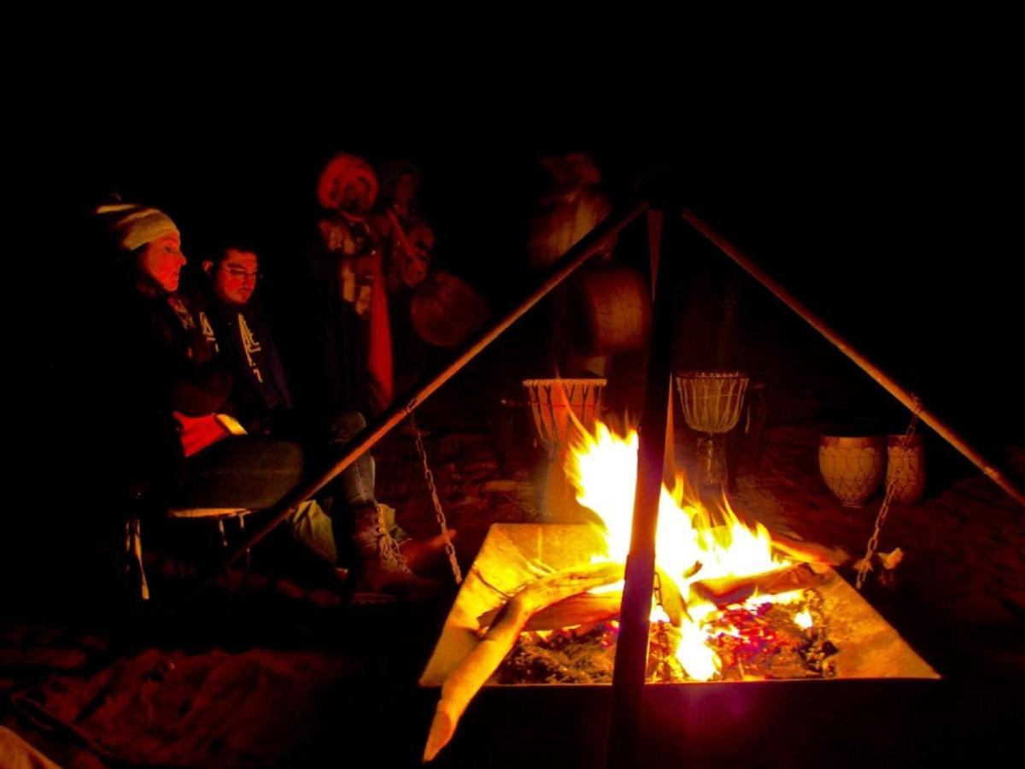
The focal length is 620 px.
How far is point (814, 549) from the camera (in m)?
2.791
